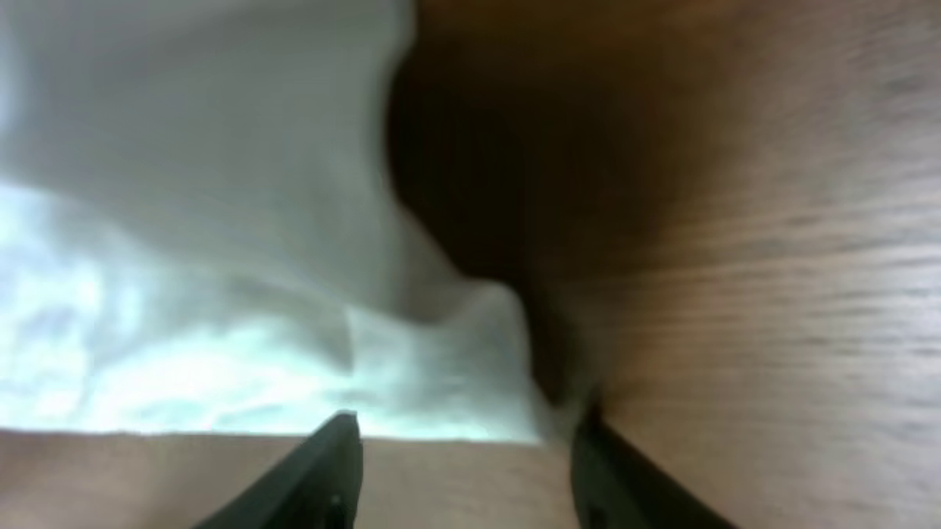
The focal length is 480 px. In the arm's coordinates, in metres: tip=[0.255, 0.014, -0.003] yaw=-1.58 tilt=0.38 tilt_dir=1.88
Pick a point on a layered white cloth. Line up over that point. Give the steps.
Layered white cloth: pixel (233, 299)
Spot straight below the gripper: (480, 405)
Gap right in the picture ≈ -0.066 m
Gap up in the picture ≈ 0.010 m
Picture right, in the arm's axes = (cos(yaw), sin(yaw)) = (cos(-1.58), sin(-1.58)) = (-0.009, -1.000)
Picture up, in the arm's axes = (-sin(yaw), cos(yaw)) = (1.000, -0.009)
Move = gap right × picture right + gap up × picture up = -0.066 × (-0.009, -1.000) + 0.010 × (1.000, -0.009) = (0.011, 0.066) m
Goal = tip + move = (0.255, 0.014) + (0.011, 0.066) = (0.266, 0.080) m
Distance to move = √(0.011² + 0.066²) = 0.067 m
Already lined up (within 0.02 m)? 0.067 ≥ 0.02, so no
